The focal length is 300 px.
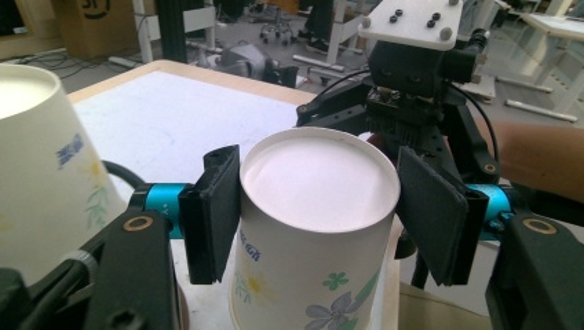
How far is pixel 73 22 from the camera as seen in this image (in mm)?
2036

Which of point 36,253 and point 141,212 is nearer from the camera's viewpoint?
point 141,212

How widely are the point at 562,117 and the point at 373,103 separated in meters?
3.103

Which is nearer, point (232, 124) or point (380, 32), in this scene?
point (380, 32)

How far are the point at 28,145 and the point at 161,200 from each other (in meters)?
0.058

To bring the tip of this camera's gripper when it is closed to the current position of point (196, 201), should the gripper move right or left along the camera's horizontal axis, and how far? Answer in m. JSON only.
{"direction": "left", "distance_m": 0.032}

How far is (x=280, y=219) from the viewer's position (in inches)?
3.14

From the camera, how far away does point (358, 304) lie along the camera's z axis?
94 mm

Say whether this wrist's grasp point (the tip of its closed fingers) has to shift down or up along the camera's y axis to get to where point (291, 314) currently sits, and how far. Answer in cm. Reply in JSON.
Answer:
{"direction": "down", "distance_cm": 3.8}

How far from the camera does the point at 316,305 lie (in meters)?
0.087

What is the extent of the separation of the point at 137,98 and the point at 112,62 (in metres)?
2.108

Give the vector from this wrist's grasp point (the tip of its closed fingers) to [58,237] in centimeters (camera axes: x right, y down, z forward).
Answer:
(-10.2, 2.1, 0.3)

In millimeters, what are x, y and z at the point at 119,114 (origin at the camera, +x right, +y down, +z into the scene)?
(-268, -78, 460)

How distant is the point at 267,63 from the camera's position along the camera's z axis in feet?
6.614

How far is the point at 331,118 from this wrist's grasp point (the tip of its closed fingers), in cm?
10.3

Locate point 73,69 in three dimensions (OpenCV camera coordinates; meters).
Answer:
(-1.512, -0.663, 2.052)

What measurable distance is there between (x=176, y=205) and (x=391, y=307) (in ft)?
0.795

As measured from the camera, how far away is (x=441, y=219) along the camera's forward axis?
0.076 meters

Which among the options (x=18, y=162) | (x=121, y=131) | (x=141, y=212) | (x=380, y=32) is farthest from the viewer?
(x=121, y=131)

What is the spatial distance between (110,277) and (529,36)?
438.9 cm

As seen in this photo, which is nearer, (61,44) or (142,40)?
(142,40)

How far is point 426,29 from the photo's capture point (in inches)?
6.19

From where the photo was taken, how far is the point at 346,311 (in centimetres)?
9.2

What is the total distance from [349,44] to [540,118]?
6.003 ft

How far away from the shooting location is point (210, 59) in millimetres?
2356

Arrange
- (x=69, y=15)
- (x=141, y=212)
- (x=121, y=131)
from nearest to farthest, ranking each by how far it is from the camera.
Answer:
1. (x=141, y=212)
2. (x=121, y=131)
3. (x=69, y=15)

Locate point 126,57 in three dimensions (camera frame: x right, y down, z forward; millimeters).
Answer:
(-1281, -834, 2289)
